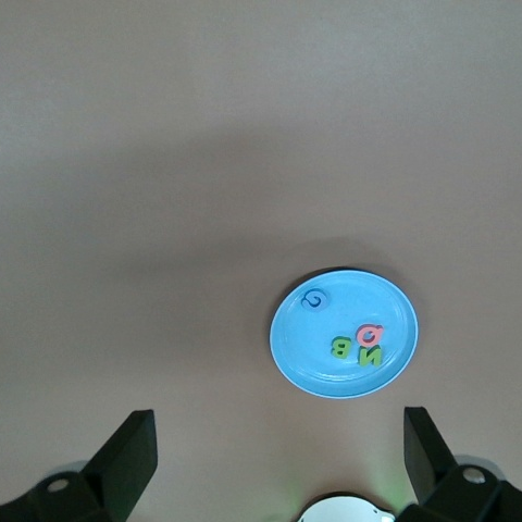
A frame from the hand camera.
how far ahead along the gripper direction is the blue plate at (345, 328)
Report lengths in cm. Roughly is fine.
41 cm
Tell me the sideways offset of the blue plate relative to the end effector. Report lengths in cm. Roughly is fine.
7 cm right
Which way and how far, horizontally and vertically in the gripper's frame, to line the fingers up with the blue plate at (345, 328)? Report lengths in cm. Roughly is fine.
7 cm right, then 8 cm down
